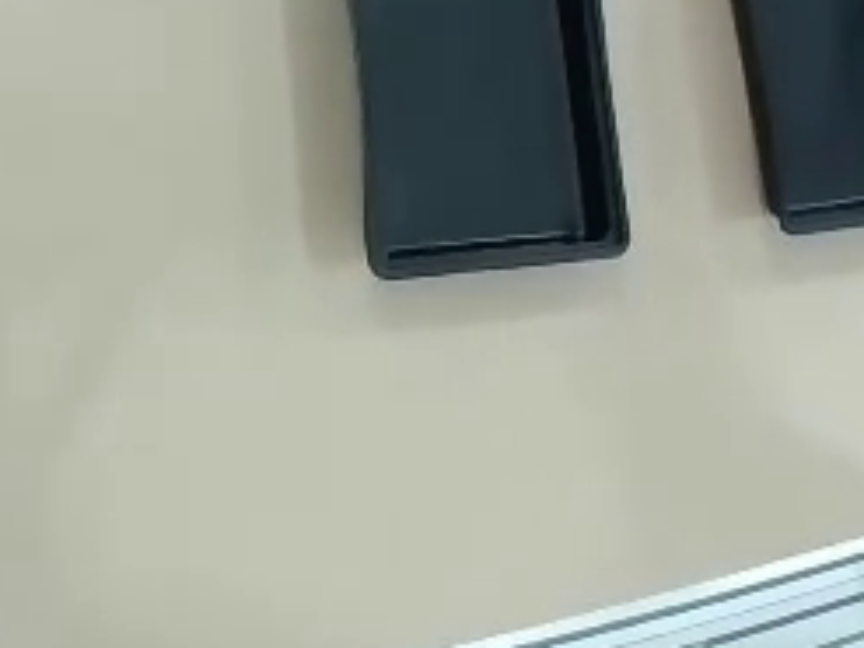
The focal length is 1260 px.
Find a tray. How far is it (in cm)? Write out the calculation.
Location: (491, 148)
Opposite edges: (362, 89), (605, 67)
Size in pixels = sqrt((605 - 362)**2 + (89 - 67)**2) = 244 px
True size ~ 12.8 cm
Depth = focal length * true size / size in pixels = 1260 * 12.8 / 244 = 66.1 cm
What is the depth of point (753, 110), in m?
0.68
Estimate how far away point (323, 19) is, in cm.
62.6
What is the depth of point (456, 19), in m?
0.64
